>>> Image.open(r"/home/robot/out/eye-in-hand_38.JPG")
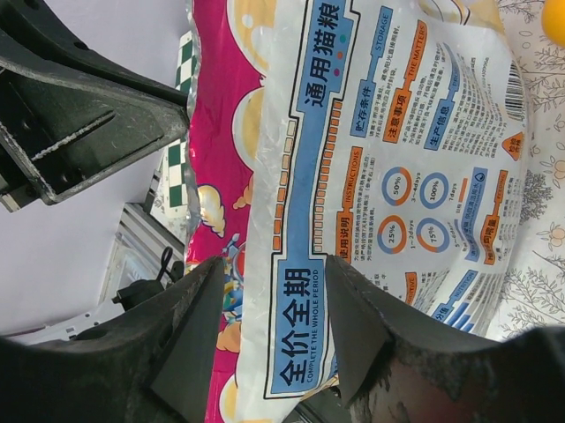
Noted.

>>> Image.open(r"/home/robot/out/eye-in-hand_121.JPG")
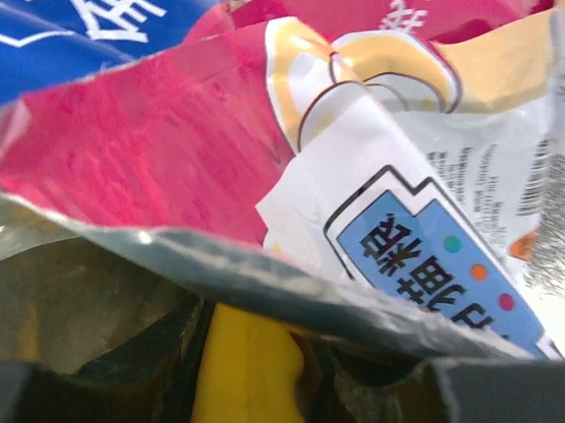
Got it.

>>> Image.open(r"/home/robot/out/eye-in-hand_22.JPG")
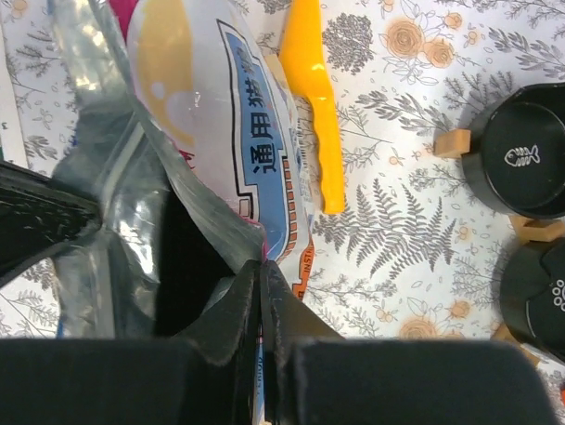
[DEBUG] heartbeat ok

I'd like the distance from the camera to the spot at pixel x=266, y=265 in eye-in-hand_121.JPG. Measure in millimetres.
66
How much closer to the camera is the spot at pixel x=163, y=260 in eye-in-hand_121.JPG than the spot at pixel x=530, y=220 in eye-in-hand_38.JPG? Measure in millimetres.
288
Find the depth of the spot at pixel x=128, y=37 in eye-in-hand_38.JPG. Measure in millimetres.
648
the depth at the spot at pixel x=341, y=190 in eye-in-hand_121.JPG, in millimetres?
75
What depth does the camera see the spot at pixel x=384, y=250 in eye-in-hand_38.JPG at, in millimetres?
218
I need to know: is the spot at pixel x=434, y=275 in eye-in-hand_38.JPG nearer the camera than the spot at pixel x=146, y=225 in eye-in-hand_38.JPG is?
yes
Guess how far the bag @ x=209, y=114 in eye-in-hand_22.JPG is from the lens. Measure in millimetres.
149
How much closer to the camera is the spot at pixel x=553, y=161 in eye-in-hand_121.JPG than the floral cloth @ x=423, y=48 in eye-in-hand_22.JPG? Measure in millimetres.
171
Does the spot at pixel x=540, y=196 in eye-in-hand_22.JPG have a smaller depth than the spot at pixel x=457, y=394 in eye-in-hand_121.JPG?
no
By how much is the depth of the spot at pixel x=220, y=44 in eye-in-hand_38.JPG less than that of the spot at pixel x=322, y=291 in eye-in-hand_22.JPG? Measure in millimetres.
259
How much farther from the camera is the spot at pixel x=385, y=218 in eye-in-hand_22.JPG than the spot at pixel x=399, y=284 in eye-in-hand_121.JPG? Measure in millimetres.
348
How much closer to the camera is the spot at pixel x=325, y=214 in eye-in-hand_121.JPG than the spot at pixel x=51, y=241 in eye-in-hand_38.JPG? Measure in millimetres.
641
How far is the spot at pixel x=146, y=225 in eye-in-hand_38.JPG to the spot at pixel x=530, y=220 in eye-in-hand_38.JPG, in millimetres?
615
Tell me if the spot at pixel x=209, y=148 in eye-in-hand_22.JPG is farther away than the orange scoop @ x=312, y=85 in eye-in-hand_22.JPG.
no
